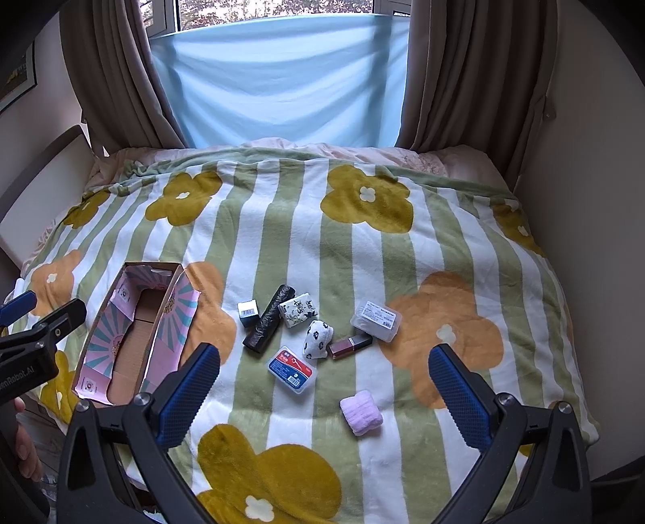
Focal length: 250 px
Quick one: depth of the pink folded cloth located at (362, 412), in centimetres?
I'd say 32.7 cm.
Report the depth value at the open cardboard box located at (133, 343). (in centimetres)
Maybe 41.3 cm.
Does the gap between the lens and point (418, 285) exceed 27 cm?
yes
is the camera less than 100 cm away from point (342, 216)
yes
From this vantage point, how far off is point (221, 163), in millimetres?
Point (221, 163) sits about 702 mm away.
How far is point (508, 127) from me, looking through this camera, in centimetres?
Roughly 65.0 cm from the viewpoint.
